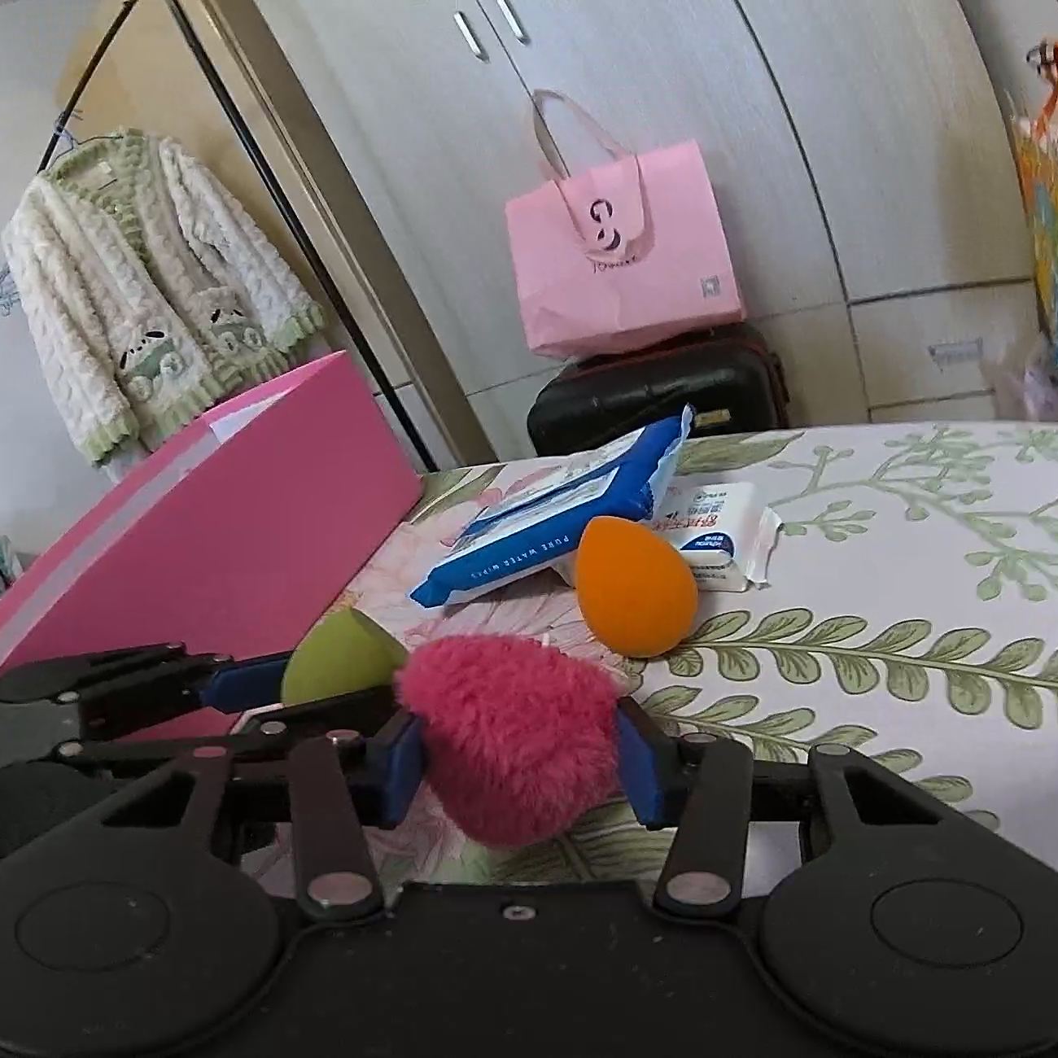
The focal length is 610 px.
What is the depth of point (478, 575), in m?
0.250
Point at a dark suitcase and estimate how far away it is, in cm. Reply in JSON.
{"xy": [722, 373], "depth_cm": 71.3}
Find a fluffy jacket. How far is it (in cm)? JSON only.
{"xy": [157, 299], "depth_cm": 88.8}
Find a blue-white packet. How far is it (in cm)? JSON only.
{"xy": [523, 534], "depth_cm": 23.1}
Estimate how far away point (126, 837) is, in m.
0.058
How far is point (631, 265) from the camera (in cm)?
73.1
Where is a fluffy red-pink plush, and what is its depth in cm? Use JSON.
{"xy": [518, 718], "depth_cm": 12.9}
